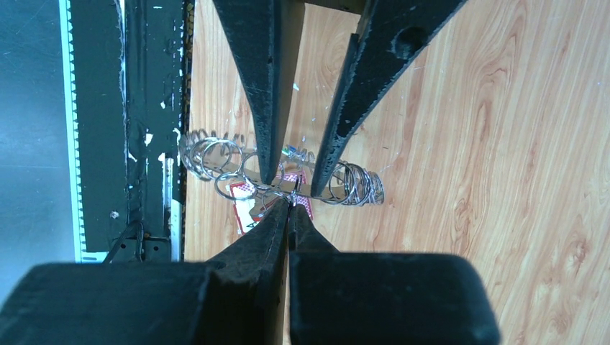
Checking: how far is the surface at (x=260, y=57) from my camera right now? 87 mm
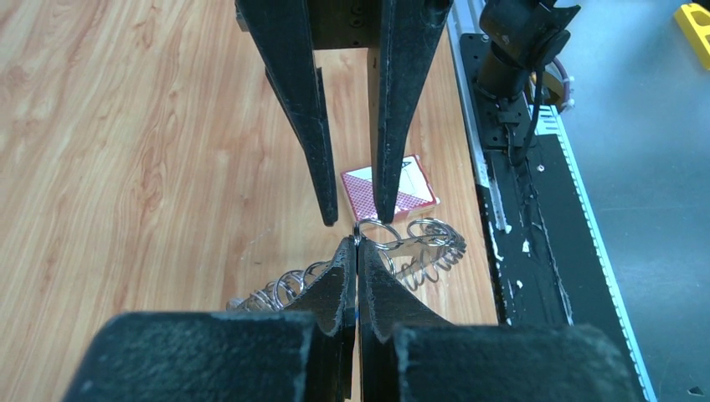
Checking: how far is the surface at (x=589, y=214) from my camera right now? 419 mm
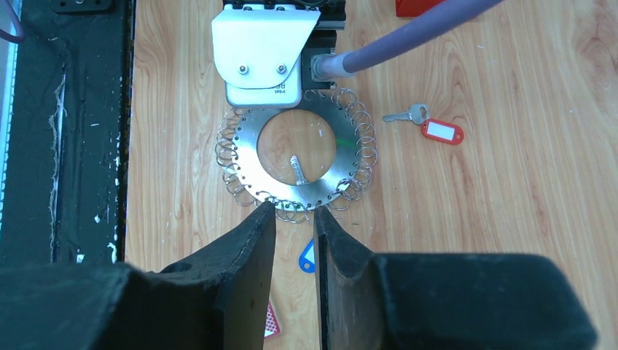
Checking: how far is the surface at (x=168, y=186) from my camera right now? 334 mm
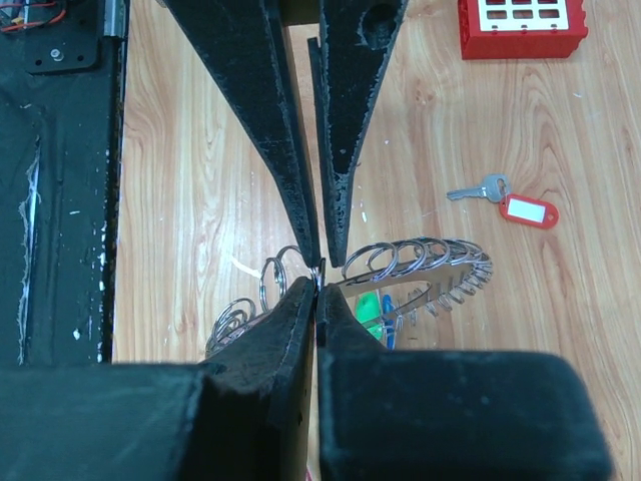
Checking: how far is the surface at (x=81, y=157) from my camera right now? 390 mm
